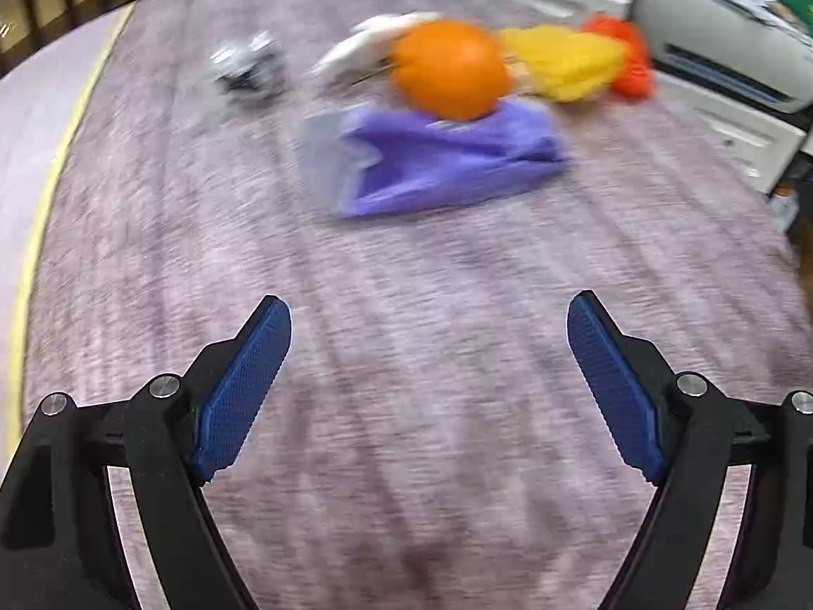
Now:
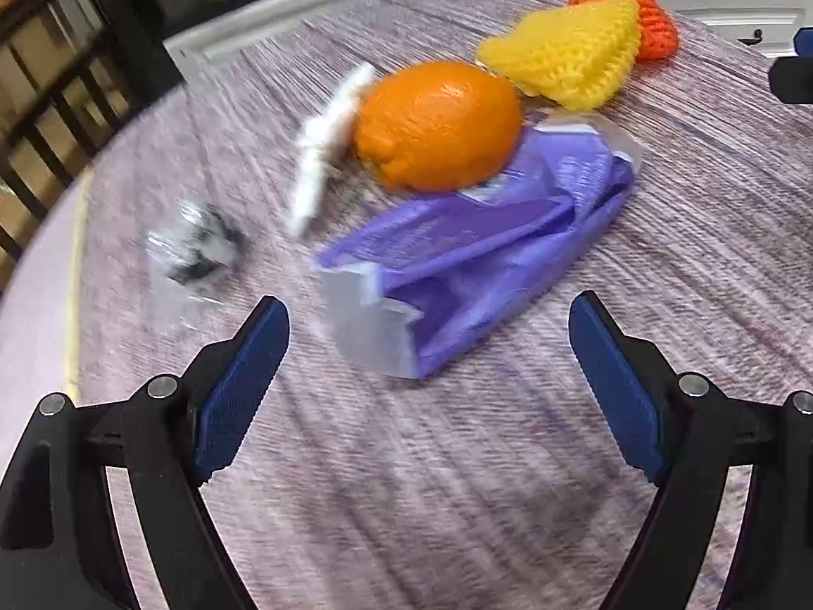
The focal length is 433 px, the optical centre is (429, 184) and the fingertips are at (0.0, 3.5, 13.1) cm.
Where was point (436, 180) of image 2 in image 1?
[429, 98]
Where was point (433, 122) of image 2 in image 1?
[446, 58]
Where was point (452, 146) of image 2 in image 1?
[450, 81]
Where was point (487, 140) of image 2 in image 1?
[475, 90]
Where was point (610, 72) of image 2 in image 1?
[584, 83]
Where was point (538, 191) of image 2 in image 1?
[489, 129]
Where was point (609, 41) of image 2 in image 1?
[595, 62]
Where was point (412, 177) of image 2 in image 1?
[415, 86]
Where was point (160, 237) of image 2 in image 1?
[226, 52]
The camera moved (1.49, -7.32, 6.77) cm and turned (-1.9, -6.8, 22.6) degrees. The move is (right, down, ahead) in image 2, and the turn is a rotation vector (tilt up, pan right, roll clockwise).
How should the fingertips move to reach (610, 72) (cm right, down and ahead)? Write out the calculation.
Match in image 1: (584, 83)
Lens distortion: too large to triangulate
Estimated depth ≈ 19.8 cm
Right of the camera ≈ 9.0 cm
Down from the camera ≈ -5.6 cm
From the fingertips = (right, down, depth) - fingertips = (9.0, -5.6, 19.8) - (0.0, 3.5, 13.1) = (9.0, -9.1, 6.7) cm
Between the fingers? no
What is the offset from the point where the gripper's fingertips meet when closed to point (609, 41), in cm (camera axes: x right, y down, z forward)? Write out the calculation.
Match in image 1: (595, 62)
Lens distortion: too large to triangulate
Estimated depth ≈ 19.9 cm
Right of the camera ≈ 9.2 cm
Down from the camera ≈ -7.3 cm
From the fingertips = (right, down, depth) - fingertips = (9.2, -7.3, 19.9) - (0.0, 3.5, 13.1) = (9.2, -10.8, 6.8) cm
Between the fingers? no
